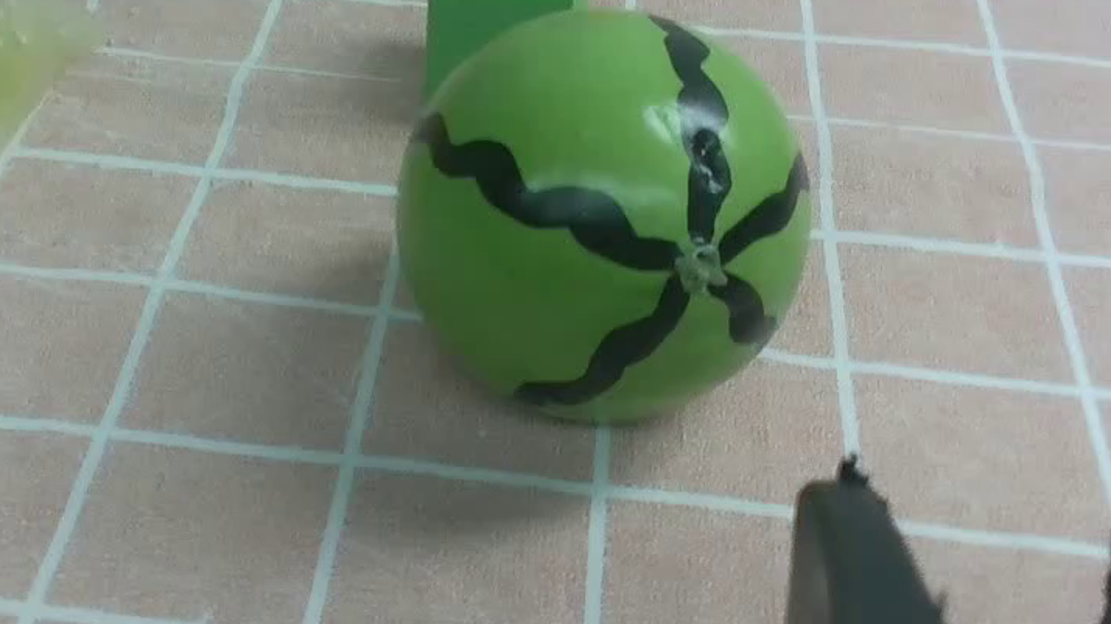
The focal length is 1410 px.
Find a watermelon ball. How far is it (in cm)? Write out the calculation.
Location: (604, 168)
Edge pixels: (423, 120), (786, 312)
Apparent span = sqrt((786 - 423)**2 + (312 - 120)**2) = 411 px
True span ~ 7.3 cm
Depth = focal length * true span / apparent span = 1410 * 7.3 / 411 = 25.0 cm
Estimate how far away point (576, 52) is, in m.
0.24
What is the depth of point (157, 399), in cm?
28.6
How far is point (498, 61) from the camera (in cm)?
25.0
